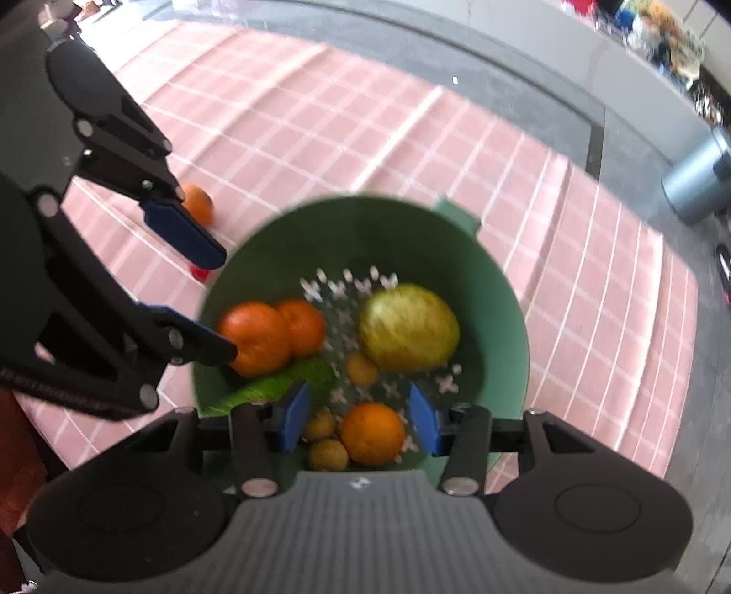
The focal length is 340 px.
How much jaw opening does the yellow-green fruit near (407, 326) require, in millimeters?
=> 61
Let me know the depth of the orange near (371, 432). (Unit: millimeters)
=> 205
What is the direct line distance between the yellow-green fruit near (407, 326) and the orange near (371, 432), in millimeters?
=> 70
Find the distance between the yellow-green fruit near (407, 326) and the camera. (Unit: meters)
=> 0.201
